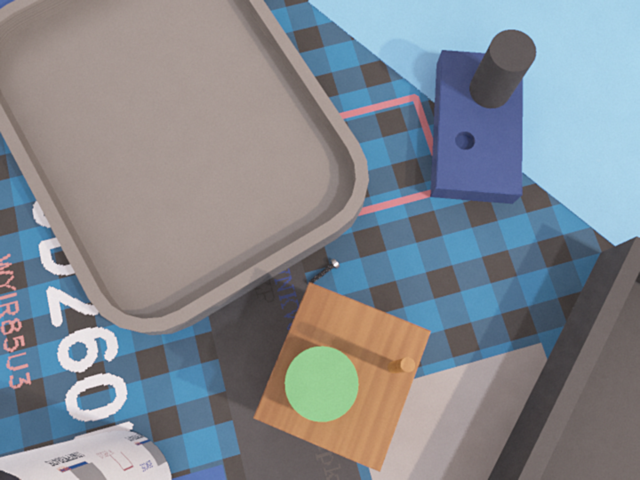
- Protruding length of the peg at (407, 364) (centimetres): 4
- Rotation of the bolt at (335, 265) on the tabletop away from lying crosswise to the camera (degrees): 38
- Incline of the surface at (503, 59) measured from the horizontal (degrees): 0
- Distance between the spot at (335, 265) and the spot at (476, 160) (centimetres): 9
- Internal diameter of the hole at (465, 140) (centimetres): 1
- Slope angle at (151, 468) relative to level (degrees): 90
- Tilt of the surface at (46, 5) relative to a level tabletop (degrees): 90
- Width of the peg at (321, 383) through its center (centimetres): 3
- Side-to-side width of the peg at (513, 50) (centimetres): 2
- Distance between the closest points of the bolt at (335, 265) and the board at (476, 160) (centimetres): 6
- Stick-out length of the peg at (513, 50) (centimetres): 4
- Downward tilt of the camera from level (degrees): 77
